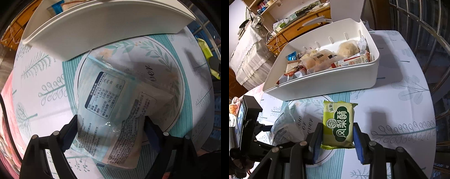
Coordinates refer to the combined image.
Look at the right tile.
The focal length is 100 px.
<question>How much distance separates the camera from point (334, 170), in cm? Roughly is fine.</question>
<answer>Point (334, 170) has a depth from the camera of 14cm.</answer>
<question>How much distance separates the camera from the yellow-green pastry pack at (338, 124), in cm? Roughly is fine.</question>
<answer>The yellow-green pastry pack at (338, 124) has a depth from the camera of 11cm.</answer>
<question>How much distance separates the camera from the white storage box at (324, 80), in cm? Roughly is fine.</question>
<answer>The white storage box at (324, 80) has a depth from the camera of 18cm.</answer>
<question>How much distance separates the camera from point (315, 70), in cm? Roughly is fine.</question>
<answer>Point (315, 70) has a depth from the camera of 21cm.</answer>
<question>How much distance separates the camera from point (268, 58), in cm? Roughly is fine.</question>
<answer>Point (268, 58) has a depth from the camera of 109cm.</answer>
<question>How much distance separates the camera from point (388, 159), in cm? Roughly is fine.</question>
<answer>Point (388, 159) has a depth from the camera of 6cm.</answer>
